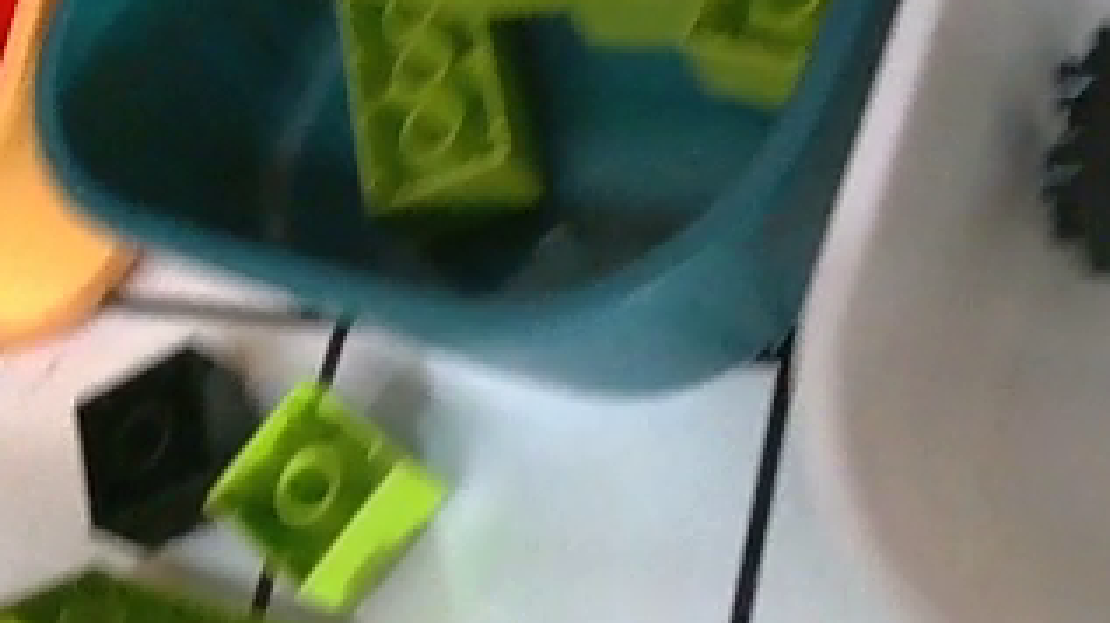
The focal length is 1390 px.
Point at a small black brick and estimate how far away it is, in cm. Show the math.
Pixel: (159, 439)
Opposite edges: (86, 490), (258, 404)
Span in pixels = √((258 - 86)² + (490 - 404)²) = 192 px
True span ≈ 3.9 cm
Depth = focal length · true span / span in pixels = 1390 · 3.9 / 192 = 28.2 cm
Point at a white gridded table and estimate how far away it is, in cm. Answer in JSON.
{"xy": [547, 610], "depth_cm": 25.6}
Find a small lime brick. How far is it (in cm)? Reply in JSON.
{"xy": [320, 491], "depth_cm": 26.9}
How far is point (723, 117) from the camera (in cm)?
27.7
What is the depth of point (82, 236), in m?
0.308
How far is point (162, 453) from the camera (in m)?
0.278
